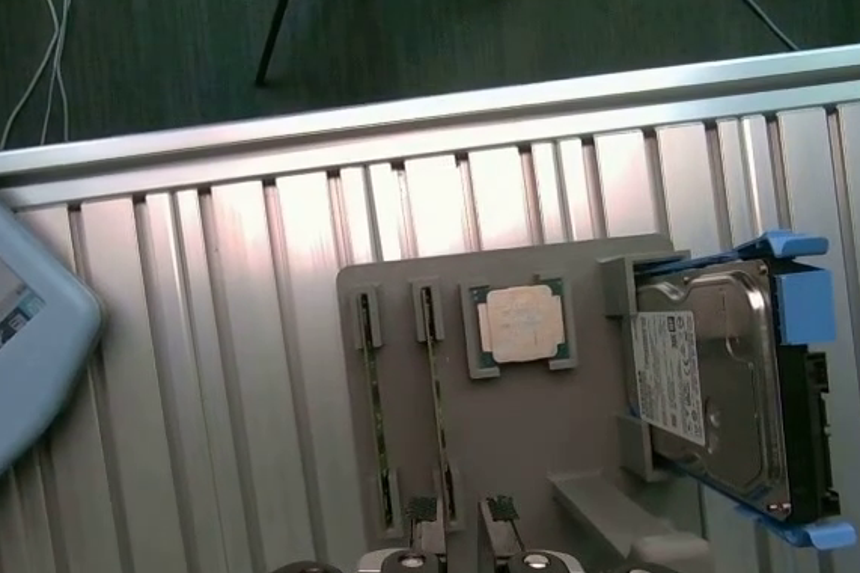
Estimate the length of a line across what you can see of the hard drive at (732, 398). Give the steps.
Actual size ≈ 9.9 cm
Edge pixels: (726, 262), (738, 499)
Apparent size = sqrt((738 - 726)^2 + (499 - 262)^2) = 237 px
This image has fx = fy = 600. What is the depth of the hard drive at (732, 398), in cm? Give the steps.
Depth = focal length * actual size / apparent size = 600 * 9.9 / 237 = 25.1 cm
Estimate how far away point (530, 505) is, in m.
0.361
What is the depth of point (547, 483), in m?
0.362
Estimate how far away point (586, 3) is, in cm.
120.7
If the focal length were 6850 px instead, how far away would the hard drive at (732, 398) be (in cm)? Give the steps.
Depth = focal length * actual size / apparent size = 6850 * 9.9 / 237 = 286.1 cm
